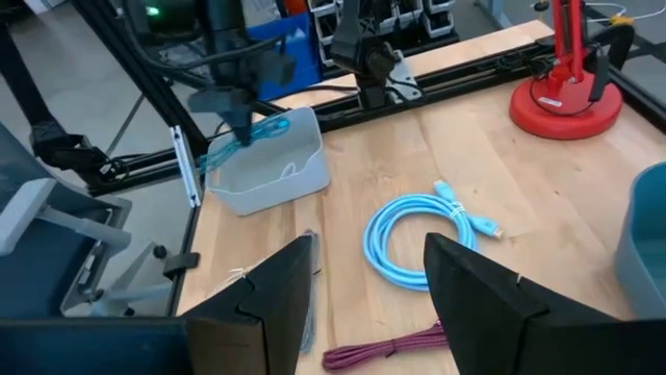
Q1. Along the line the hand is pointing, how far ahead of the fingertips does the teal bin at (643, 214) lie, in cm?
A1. Around 21.4 centimetres to go.

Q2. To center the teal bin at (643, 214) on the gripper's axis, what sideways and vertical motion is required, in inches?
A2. To line the gripper up with the teal bin at (643, 214) in its own frame, it should move 12.0 inches to the right and 3.4 inches down.

